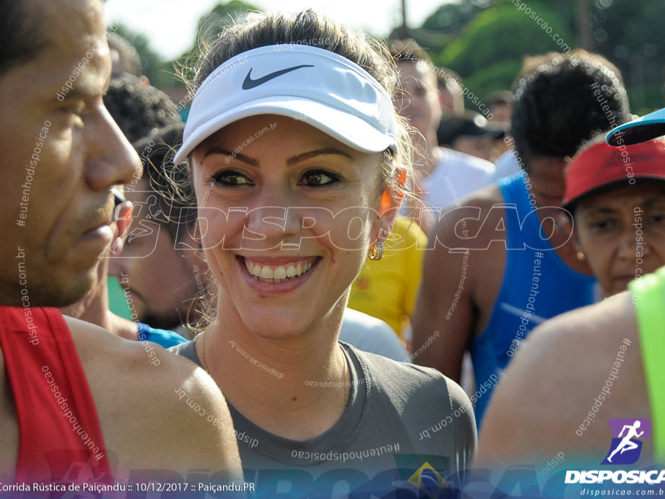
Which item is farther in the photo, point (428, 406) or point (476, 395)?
point (476, 395)

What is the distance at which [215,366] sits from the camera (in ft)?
6.41

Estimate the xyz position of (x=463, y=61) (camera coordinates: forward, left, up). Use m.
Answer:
(26.51, -4.82, 6.94)

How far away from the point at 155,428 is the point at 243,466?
0.32 m

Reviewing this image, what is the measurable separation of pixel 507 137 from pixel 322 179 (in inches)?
162

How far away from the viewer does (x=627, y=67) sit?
31283 mm

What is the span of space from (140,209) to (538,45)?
84.4 feet

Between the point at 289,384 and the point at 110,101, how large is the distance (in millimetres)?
1814

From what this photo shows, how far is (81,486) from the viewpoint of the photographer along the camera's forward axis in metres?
1.34

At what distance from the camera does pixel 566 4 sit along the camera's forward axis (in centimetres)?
3425

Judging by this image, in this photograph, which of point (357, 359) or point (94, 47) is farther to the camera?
point (357, 359)

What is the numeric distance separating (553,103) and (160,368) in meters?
2.13

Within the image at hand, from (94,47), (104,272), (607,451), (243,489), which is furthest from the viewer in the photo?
(104,272)

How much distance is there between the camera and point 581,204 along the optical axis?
255cm

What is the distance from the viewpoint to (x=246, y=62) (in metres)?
1.97

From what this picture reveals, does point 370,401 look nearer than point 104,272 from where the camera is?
Yes

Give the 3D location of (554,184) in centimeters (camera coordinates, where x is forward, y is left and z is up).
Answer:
(293, -91, 26)

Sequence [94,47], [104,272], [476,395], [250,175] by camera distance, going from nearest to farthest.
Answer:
[94,47] < [250,175] < [104,272] < [476,395]

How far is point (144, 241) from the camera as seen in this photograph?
2.91m

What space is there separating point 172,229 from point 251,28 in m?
0.98

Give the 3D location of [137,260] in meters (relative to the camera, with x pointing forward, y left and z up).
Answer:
(2.88, 0.78, -0.05)

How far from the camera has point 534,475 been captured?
38.7 inches

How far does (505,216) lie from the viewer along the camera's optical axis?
2.90 meters
